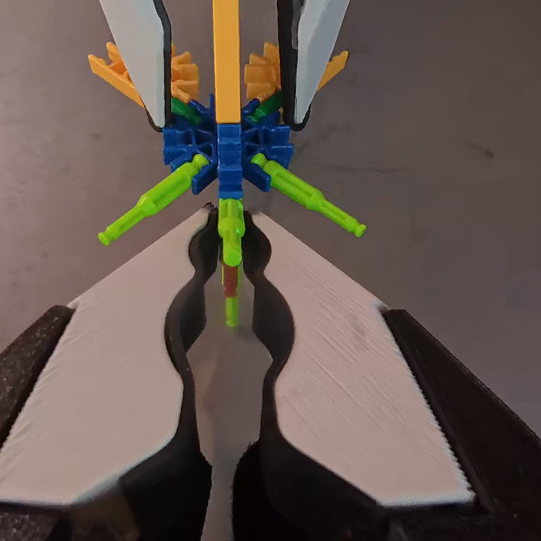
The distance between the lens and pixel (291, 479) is 72 mm.
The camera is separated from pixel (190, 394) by 78 mm.
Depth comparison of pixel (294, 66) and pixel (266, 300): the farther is pixel (294, 66).
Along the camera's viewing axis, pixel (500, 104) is 218 mm out.
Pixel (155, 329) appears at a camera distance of 90 mm.
